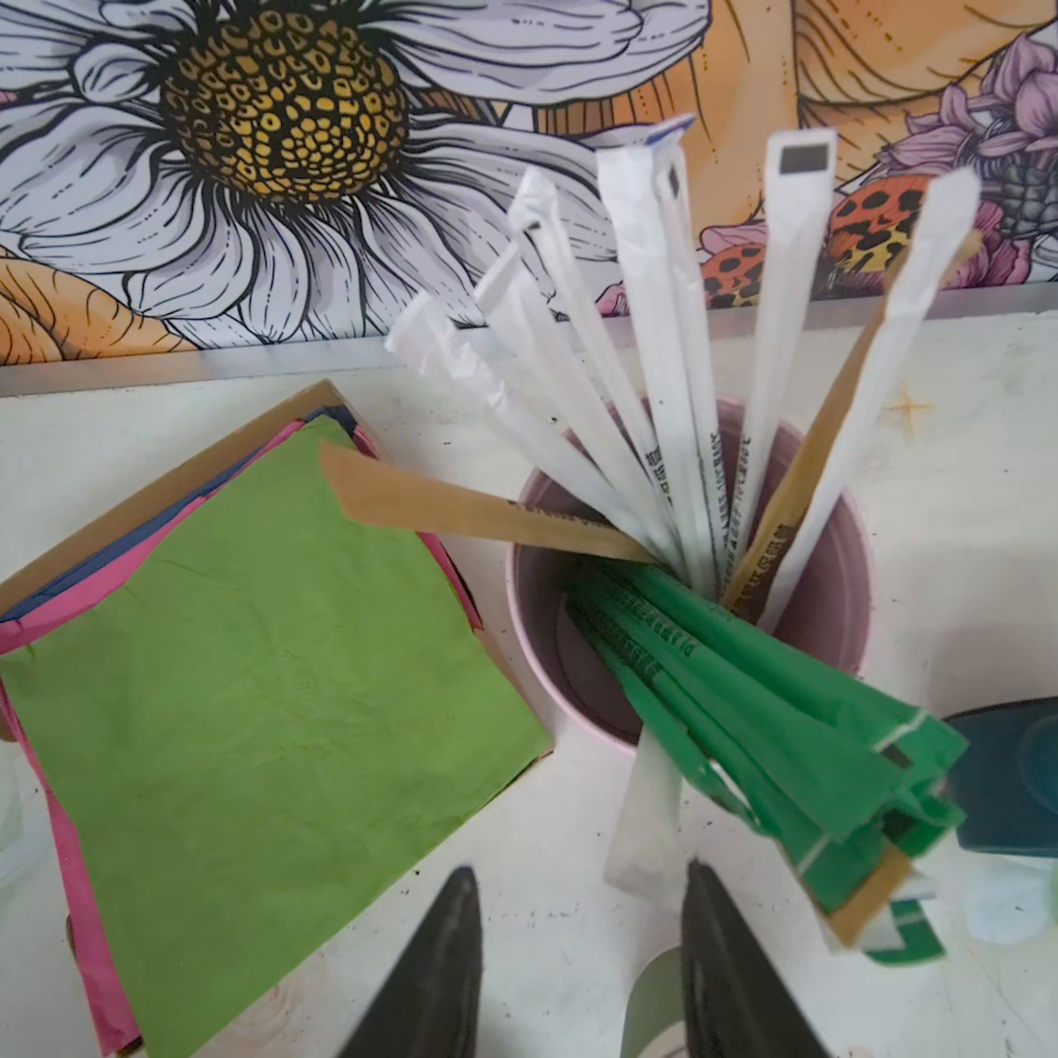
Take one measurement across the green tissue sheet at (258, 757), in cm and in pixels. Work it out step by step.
Real span: about 19.3 cm
Opposite edges: (127, 584), (369, 903)
Span in the image = sqrt((369 - 127)^2 + (903 - 584)^2) = 400 px
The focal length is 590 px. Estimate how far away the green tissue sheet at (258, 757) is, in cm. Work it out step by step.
Depth = focal length * real span / span in the image = 590 * 19.3 / 400 = 28.5 cm
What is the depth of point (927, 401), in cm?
33.9
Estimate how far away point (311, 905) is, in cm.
24.7
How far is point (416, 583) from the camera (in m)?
0.28
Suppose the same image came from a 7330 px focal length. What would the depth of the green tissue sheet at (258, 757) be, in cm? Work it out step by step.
Depth = focal length * real span / span in the image = 7330 * 19.3 / 400 = 353.7 cm
